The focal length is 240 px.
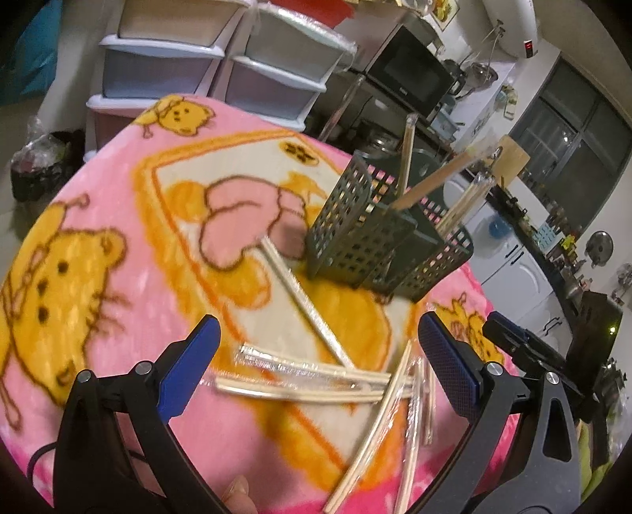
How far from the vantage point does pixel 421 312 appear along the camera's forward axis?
0.31m

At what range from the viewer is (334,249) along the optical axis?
0.23m

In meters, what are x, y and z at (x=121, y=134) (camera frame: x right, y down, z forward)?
(-0.291, -0.176, 0.246)

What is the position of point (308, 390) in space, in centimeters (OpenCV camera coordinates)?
(-0.6, 10.8, 16.9)

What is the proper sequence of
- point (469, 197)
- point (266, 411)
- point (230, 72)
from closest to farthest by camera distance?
point (266, 411) < point (469, 197) < point (230, 72)

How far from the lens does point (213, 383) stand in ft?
0.46

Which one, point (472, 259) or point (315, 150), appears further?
point (472, 259)

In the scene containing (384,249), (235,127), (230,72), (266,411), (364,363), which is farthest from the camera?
(230,72)

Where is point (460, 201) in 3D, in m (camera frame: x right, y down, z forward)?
(0.197, -0.069, 0.284)

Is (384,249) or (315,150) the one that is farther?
(315,150)

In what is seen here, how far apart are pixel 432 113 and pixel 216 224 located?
1244 mm

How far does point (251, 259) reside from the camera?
23.1 cm

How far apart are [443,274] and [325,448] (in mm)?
243

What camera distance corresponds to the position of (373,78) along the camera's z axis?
0.68m

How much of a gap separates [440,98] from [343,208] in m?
0.99

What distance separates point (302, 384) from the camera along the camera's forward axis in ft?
0.56

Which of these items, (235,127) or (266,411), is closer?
(266,411)

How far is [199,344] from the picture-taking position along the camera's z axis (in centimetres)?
8.8

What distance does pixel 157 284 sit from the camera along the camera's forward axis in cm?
16.4

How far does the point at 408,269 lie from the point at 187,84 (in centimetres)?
66.6

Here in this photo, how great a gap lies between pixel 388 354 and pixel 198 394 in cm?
18.8

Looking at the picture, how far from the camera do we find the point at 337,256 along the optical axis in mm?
240

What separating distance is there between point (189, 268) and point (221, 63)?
627 mm
